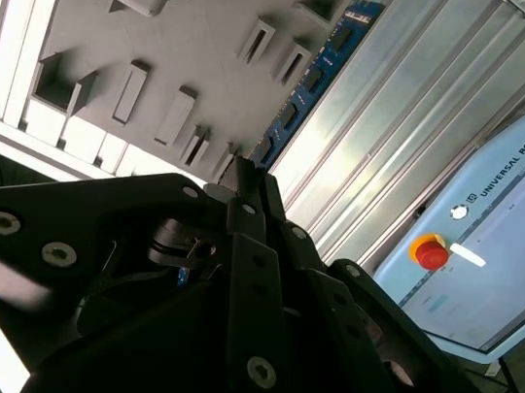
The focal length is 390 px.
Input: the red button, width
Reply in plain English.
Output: I'd put it at 2.7 centimetres.
